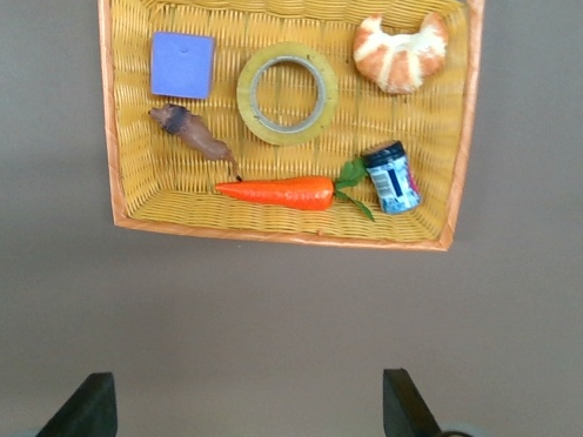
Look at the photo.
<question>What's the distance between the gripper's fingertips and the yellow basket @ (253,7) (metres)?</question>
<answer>roughly 0.45 metres</answer>
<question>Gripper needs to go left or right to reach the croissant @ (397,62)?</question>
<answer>Looks like right.</answer>
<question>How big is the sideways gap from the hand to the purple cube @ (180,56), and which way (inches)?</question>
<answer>It comes to 4 inches left.</answer>
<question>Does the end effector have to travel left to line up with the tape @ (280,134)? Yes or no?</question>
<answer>No.</answer>
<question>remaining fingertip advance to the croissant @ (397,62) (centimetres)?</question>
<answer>34 centimetres or so.</answer>
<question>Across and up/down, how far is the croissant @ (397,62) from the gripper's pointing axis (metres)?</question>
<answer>It's 0.14 metres right and 0.18 metres up in the gripper's frame.</answer>
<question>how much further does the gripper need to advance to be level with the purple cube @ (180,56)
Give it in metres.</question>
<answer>0.33 metres more.</answer>
